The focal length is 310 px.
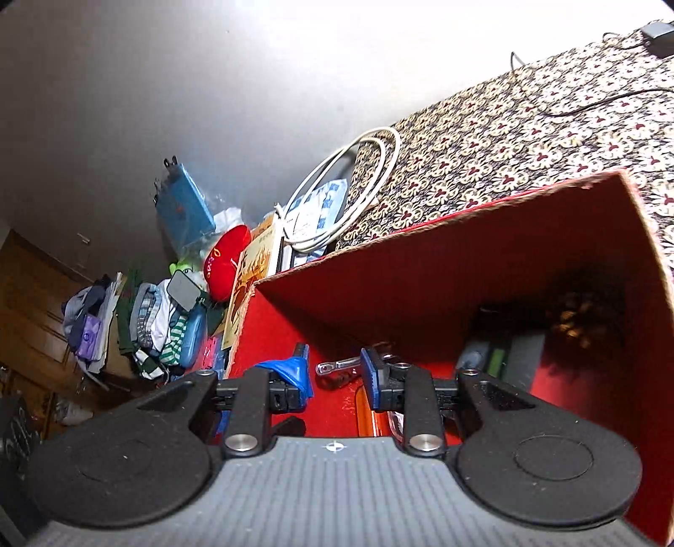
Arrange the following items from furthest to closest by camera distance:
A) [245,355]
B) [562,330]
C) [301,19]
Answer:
[301,19] > [245,355] > [562,330]

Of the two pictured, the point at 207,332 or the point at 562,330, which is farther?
the point at 207,332

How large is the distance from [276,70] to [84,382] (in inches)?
88.53

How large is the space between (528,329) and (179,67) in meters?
0.659

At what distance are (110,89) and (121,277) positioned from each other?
0.657 m

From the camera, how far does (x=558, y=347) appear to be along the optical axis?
6.91 inches

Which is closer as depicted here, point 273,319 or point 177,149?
point 273,319

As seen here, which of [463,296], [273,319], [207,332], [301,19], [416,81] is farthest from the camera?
[207,332]

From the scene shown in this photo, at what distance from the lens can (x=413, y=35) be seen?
0.355m

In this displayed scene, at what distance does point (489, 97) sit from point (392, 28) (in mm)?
174

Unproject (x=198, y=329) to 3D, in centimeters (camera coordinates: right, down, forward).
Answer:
(-29.8, 12.4, 63.0)

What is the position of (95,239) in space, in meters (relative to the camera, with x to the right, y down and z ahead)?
(-1.101, -0.151, 1.125)

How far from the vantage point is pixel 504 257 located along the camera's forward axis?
6.50 inches

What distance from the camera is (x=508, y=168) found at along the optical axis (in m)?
0.287

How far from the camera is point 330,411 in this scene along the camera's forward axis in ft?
0.962

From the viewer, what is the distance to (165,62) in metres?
0.432

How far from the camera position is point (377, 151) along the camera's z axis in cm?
48.8

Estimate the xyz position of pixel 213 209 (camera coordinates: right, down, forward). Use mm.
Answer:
(-297, -154, 711)

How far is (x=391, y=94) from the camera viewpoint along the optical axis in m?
0.454

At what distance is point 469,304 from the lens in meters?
0.218

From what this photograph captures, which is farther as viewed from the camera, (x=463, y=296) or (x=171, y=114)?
(x=171, y=114)

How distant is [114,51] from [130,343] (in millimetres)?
639

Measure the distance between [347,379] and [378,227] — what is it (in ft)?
0.630
